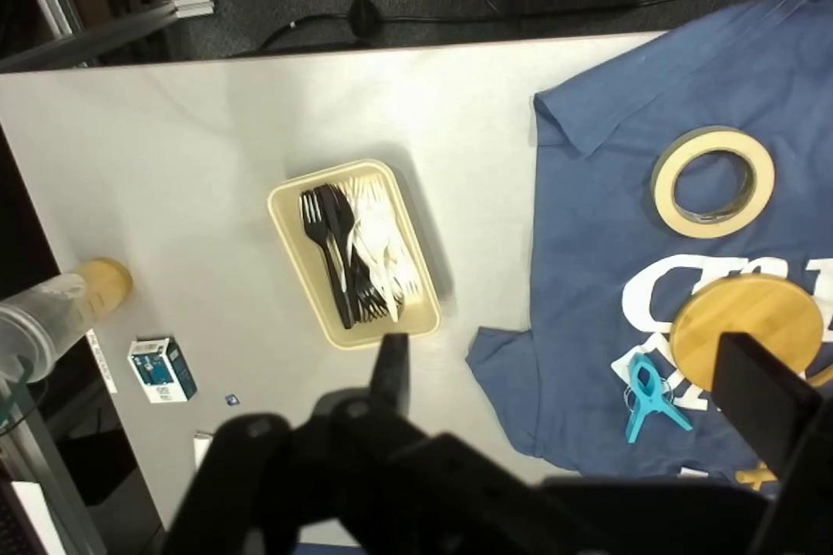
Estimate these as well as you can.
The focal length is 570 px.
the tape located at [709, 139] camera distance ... 0.551 metres
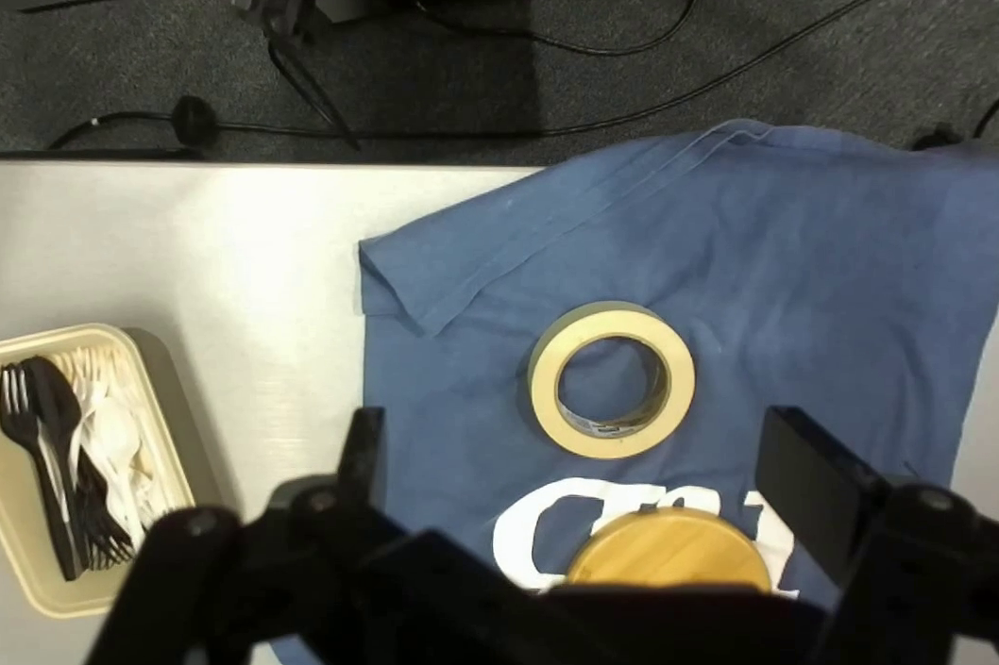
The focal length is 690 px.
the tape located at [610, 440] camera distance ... 0.501 metres
